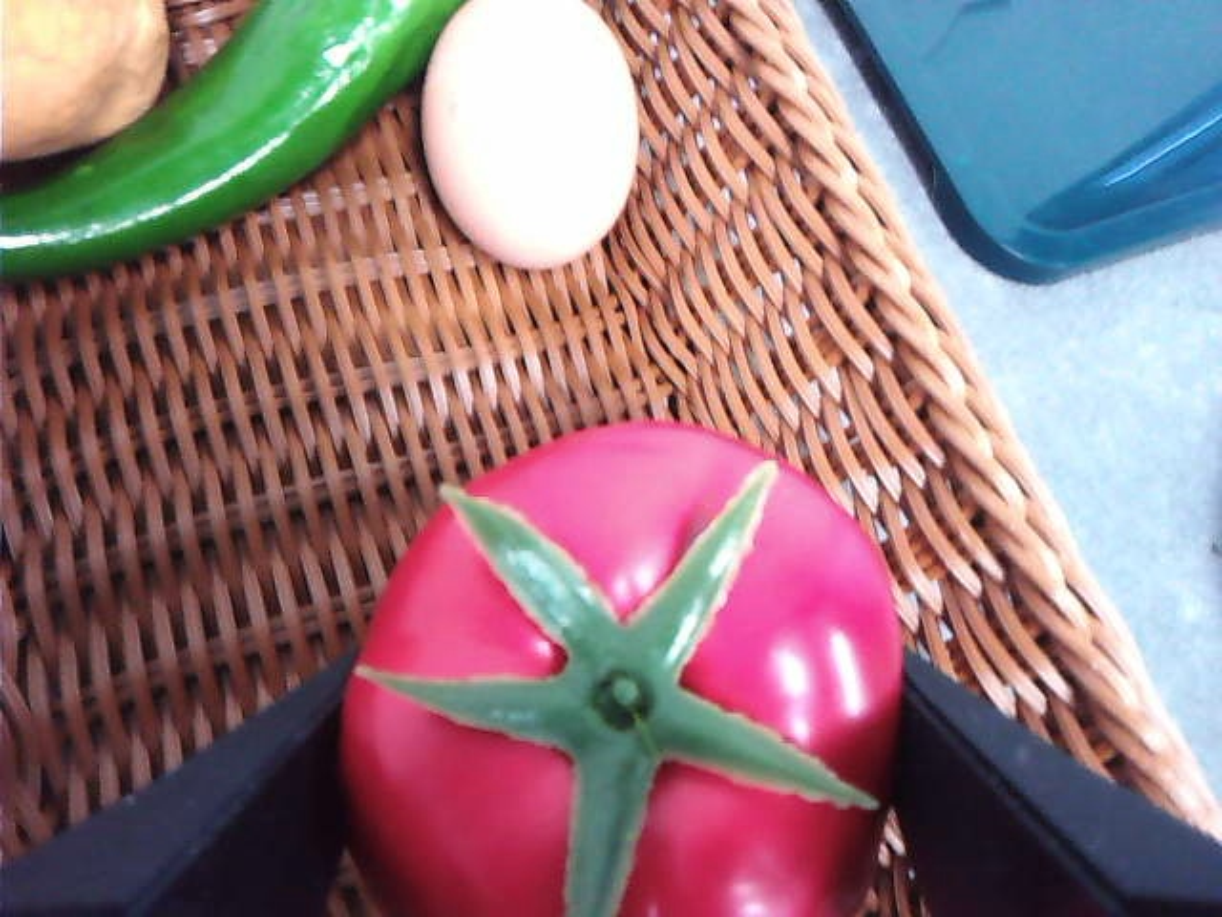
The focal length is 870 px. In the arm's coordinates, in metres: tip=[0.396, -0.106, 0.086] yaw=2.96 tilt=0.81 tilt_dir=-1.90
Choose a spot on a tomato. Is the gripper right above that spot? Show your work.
Tomato: pixel (631, 669)
Spot straight below the gripper: (632, 668)
Offset right in the picture: about -0.006 m
Offset up in the picture: about -0.008 m
Picture right, in the arm's axes = (cos(yaw), sin(yaw)) = (cos(2.96), sin(2.96)) = (-0.984, 0.181)
Picture up, in the arm's axes = (-sin(yaw), cos(yaw)) = (-0.181, -0.984)
Move = offset right * picture right + offset up * picture up = -0.006 * (-0.984, 0.181) + (-0.008) * (-0.181, -0.984) = (0.007, 0.007) m
Target = tip + move = (0.396, -0.106) + (0.007, 0.007) = (0.403, -0.099) m
Distance to move = sqrt(0.007^2 + 0.007^2) = 0.010 m
Lined up (within 0.02 m)? 0.010 < 0.02, so yes
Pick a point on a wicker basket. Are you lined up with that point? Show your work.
Wicker basket: pixel (231, 497)
Spot straight below the gripper: (632, 668)
Offset right in the picture: about -0.072 m
Offset up in the picture: about 0.041 m
Picture right, in the arm's axes = (cos(yaw), sin(yaw)) = (cos(2.96), sin(2.96)) = (-0.984, 0.181)
Picture up, in the arm's axes = (-sin(yaw), cos(yaw)) = (-0.181, -0.984)
Move = offset right * picture right + offset up * picture up = -0.072 * (-0.984, 0.181) + 0.041 * (-0.181, -0.984) = (0.063, -0.053) m
Target = tip + move = (0.396, -0.106) + (0.063, -0.053) = (0.459, -0.159) m
Distance to move = sqrt(0.063^2 + (-0.053)^2) = 0.082 m
Lined up (within 0.02 m)? 0.082 >= 0.02, so no
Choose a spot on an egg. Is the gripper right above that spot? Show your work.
Egg: pixel (531, 125)
Spot straight below the gripper: (632, 668)
Offset right in the picture: about -0.019 m
Offset up in the picture: about 0.101 m
Picture right, in the arm's axes = (cos(yaw), sin(yaw)) = (cos(2.96), sin(2.96)) = (-0.984, 0.181)
Picture up, in the arm's axes = (-sin(yaw), cos(yaw)) = (-0.181, -0.984)
Move = offset right * picture right + offset up * picture up = -0.019 * (-0.984, 0.181) + 0.101 * (-0.181, -0.984) = (0.000, -0.103) m
Target = tip + move = (0.396, -0.106) + (0.000, -0.103) = (0.396, -0.209) m
Distance to move = sqrt(0.000^2 + (-0.103)^2) = 0.103 m
Lined up (within 0.02 m)? 0.103 >= 0.02, so no
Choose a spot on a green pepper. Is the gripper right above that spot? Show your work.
Green pepper: pixel (212, 134)
Spot straight below the gripper: (632, 668)
Offset right in the picture: about -0.079 m
Offset up in the picture: about 0.101 m
Picture right, in the arm's axes = (cos(yaw), sin(yaw)) = (cos(2.96), sin(2.96)) = (-0.984, 0.181)
Picture up, in the arm's axes = (-sin(yaw), cos(yaw)) = (-0.181, -0.984)
Move = offset right * picture right + offset up * picture up = -0.079 * (-0.984, 0.181) + 0.101 * (-0.181, -0.984) = (0.059, -0.114) m
Target = tip + move = (0.396, -0.106) + (0.059, -0.114) = (0.455, -0.220) m
Distance to move = sqrt(0.059^2 + (-0.114)^2) = 0.128 m
Lined up (within 0.02 m)? 0.128 >= 0.02, so no
